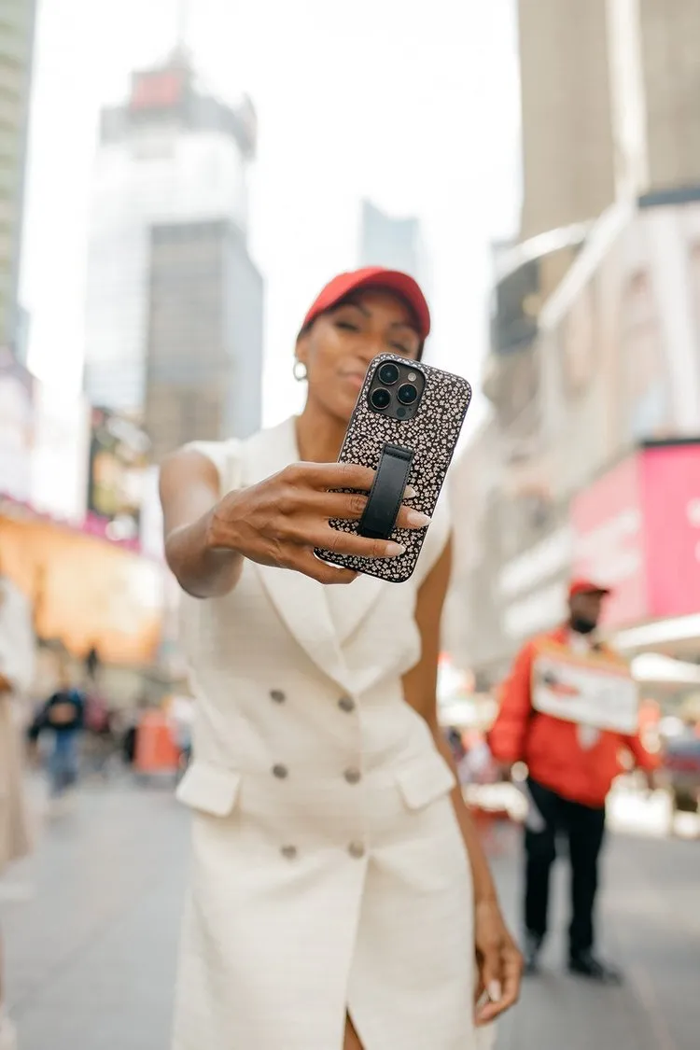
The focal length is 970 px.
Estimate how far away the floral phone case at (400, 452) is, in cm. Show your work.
Edges: (426, 364), (357, 572)
Physical span ≈ 22.2 cm
Span in the image = √((426 − 357)² + (572 − 364)²) = 219 px
Distance = focal length × physical span ÷ span in the image = 970 × 22.2 ÷ 219 = 98.3 cm
